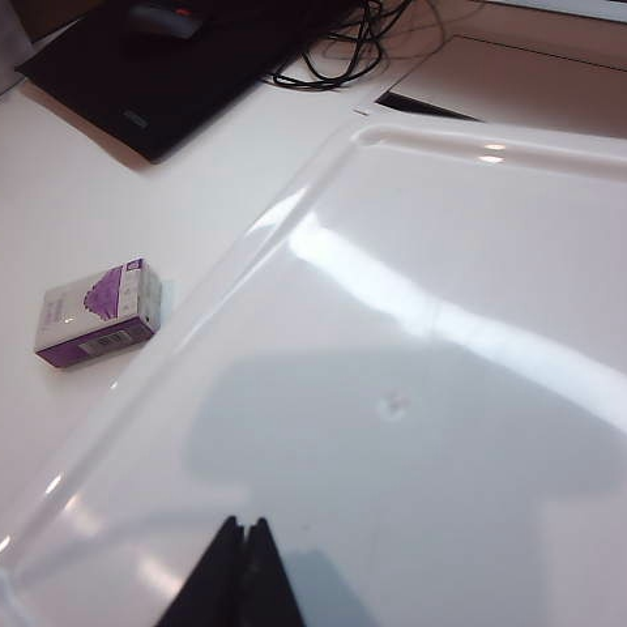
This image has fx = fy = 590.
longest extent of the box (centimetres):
8.1
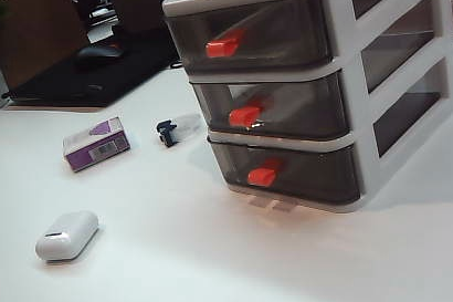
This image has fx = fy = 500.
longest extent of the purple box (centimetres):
7.3
